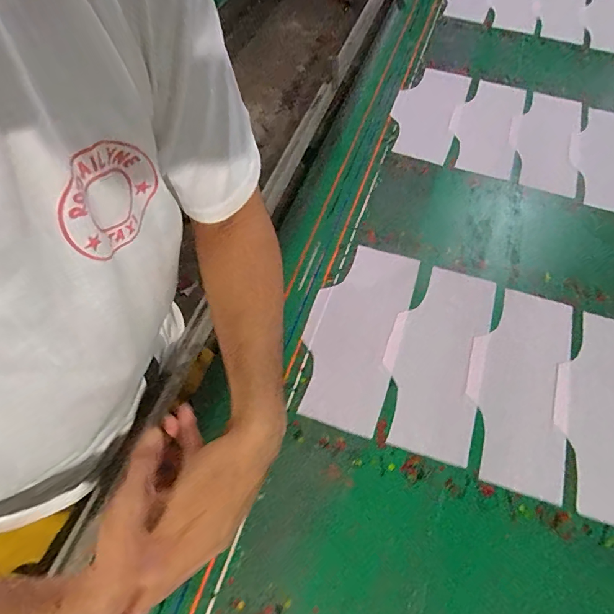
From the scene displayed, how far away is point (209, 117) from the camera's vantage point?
323mm

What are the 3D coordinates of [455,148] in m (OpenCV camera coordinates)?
(0.285, -0.299, 0.747)

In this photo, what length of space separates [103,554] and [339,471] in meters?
0.26

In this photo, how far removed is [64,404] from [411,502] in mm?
376

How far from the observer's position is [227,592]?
0.43 m

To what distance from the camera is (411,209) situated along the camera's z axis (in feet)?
2.30

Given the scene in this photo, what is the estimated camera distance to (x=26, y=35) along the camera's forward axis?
0.20m

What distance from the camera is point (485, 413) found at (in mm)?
511

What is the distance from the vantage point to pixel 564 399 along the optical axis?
51.3 cm

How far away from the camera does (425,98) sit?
2.766 feet

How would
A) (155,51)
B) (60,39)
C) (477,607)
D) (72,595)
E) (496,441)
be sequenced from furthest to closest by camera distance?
(496,441)
(477,607)
(72,595)
(155,51)
(60,39)

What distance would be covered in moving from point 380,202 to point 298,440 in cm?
42.8

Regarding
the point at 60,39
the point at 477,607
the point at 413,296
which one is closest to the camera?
the point at 60,39

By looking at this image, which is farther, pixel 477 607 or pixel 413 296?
pixel 413 296

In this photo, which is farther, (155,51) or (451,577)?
(451,577)

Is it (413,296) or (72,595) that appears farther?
(413,296)

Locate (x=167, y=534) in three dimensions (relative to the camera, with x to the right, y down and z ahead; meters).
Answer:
(-0.102, 0.170, 0.305)

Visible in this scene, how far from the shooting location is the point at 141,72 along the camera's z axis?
257 millimetres

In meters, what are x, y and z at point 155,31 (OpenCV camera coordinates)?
(-0.087, -0.162, 0.254)

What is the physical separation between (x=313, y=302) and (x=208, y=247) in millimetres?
213

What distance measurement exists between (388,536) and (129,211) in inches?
16.85

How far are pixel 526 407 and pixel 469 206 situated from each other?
0.36m

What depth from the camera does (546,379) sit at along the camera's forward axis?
530 mm
